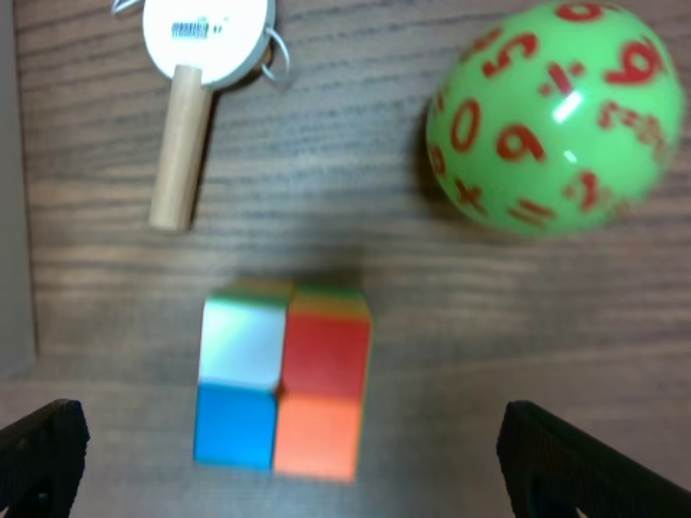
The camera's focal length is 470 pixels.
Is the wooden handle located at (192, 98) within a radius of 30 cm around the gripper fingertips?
yes
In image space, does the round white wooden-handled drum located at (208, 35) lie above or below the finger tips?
above
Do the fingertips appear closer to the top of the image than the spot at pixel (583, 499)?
yes
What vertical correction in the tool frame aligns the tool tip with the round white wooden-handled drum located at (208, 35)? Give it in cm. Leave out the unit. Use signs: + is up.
7.4
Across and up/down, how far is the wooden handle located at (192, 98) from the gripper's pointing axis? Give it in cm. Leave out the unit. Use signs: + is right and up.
[-3.4, 5.4]
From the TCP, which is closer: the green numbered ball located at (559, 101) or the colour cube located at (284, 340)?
colour cube
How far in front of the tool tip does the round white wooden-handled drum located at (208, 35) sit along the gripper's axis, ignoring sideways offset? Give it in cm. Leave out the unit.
10.8
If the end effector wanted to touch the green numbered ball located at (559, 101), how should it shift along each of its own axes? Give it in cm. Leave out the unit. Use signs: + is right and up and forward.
[6.4, 5.9, 4.2]
